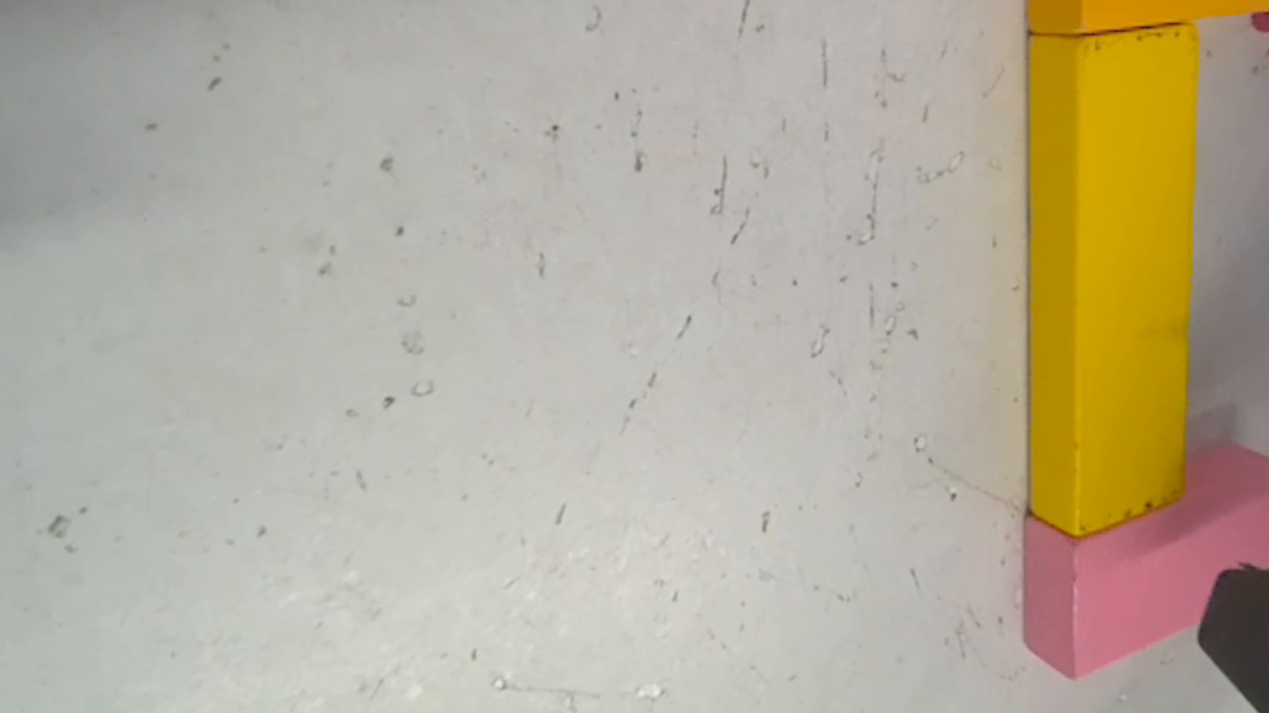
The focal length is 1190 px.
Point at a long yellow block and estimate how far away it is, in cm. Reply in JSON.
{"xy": [1119, 80], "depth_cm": 21.5}
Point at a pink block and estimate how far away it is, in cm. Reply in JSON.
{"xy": [1119, 588], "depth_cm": 24.1}
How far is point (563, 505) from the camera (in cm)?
19.2
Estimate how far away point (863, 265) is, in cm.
21.2
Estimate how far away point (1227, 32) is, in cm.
24.7
